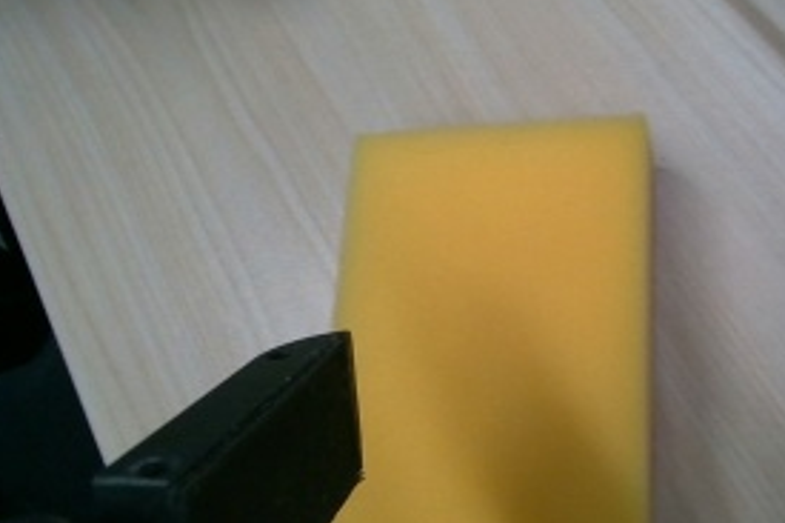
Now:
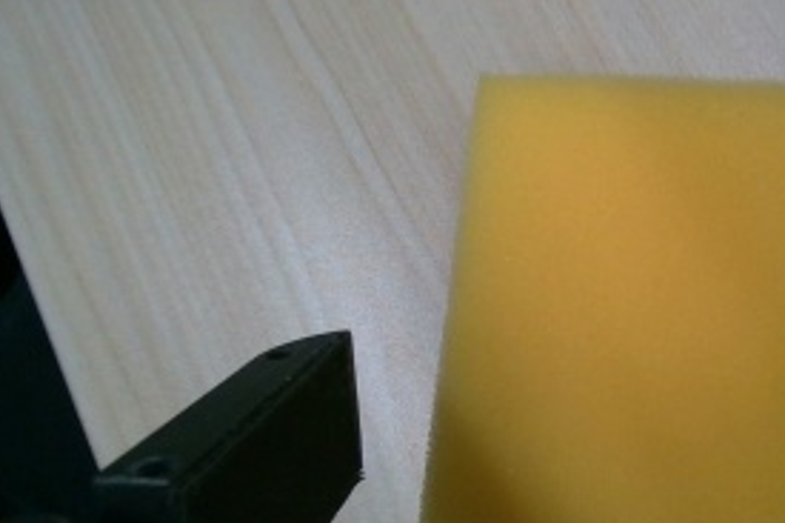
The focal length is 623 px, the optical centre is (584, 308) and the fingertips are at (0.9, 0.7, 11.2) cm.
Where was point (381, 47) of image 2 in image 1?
[308, 124]
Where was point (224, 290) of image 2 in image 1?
[196, 315]
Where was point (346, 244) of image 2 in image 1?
[286, 272]
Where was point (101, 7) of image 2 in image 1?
[104, 115]
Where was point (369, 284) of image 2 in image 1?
[303, 301]
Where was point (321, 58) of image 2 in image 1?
[265, 137]
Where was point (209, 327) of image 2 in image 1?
[185, 345]
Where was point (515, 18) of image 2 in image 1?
[405, 93]
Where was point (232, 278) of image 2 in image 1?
[202, 306]
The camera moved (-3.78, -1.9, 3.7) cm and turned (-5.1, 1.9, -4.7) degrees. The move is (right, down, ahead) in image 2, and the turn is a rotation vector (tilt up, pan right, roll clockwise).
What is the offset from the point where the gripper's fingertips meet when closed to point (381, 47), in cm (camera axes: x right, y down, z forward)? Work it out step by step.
Same point in image 1: (308, 124)
Lens distortion: small
With the camera's turn undone = (308, 124) rotated by (5.1, -1.9, 4.7) degrees = (292, 34)
Shift in x = 292 - 381 = -89 px
Pixels from centre = 292 - 584 = -292 px
Depth = (focal length × move right - pixels from centre × move ahead) / shift = (623 × (-3.78) - (-292) × 3.7) / (-89) = (-2354.94 - (-1080.4)) / (-89) = -1274.54 / (-89) = 14.3 cm
Right of the camera = (x - centre x) × depth / focal length = (381 - 584) × 14.3 / 623 = -4.7 cm
Down from the camera = (y - centre y) × depth / focal length = (47 - 308) × 14.3 / 623 = -6.0 cm
Offset = (right, down, depth) - fingertips = (-4.7, -6.0, 14.3) - (0.9, 0.7, 11.2) = (-5.6, -6.7, 3.1) cm
Between the fingers? no
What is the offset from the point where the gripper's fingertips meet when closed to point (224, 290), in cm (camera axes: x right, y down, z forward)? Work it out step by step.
Same point in image 1: (196, 315)
Lens distortion: small
With the camera's turn undone = (196, 315) rotated by (5.1, -1.9, 4.7) degrees = (168, 225)
Shift in y = 225 - 290 = -65 px
Pixels from centre = 225 - 308 = -83 px
Depth = (focal length × move down - pixels from centre × move ahead) / shift = (623 × (-1.9) - (-83) × 3.7) / (-65) = (-1183.7 - (-307.1)) / (-65) = -876.6 / (-65) = 13.5 cm
Right of the camera = (x - centre x) × depth / focal length = (224 - 584) × 13.5 / 623 = -7.8 cm
Down from the camera = (y - centre y) × depth / focal length = (290 - 308) × 13.5 / 623 = -0.4 cm
Offset = (right, down, depth) - fingertips = (-7.8, -0.4, 13.5) - (0.9, 0.7, 11.2) = (-8.7, -1.1, 2.3) cm
Between the fingers? no
